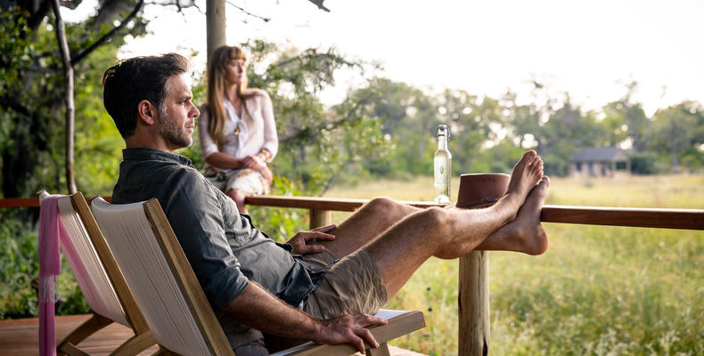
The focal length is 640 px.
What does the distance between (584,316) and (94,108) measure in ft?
27.9

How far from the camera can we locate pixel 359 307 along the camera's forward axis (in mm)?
1845

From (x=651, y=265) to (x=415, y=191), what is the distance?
4.83 m

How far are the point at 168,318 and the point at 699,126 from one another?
1657 centimetres

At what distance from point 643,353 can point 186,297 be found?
890 cm

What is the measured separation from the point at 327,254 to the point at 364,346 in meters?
0.68

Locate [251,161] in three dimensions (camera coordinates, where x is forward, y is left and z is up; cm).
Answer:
(366, 57, 9)

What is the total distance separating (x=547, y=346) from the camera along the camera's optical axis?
32.8 feet

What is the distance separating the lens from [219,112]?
368 centimetres

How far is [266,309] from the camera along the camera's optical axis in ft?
5.29

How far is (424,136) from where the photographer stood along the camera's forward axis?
43.2 feet

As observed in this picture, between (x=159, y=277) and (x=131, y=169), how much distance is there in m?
0.38

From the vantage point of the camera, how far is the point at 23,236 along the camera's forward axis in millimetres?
7770

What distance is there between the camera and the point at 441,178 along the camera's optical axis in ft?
8.70

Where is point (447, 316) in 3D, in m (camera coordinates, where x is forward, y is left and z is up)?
(8.91, -1.33, -1.93)

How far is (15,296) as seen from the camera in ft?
18.0

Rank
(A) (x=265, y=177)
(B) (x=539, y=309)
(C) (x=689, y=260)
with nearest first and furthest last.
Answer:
(A) (x=265, y=177) → (B) (x=539, y=309) → (C) (x=689, y=260)

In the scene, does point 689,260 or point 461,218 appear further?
point 689,260

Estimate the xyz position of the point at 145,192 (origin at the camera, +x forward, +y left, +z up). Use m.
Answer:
(1.71, 0.55, -0.04)

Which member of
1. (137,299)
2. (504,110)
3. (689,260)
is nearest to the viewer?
(137,299)

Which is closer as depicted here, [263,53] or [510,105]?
[263,53]

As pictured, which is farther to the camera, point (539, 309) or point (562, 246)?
point (562, 246)

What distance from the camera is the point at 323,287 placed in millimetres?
1856
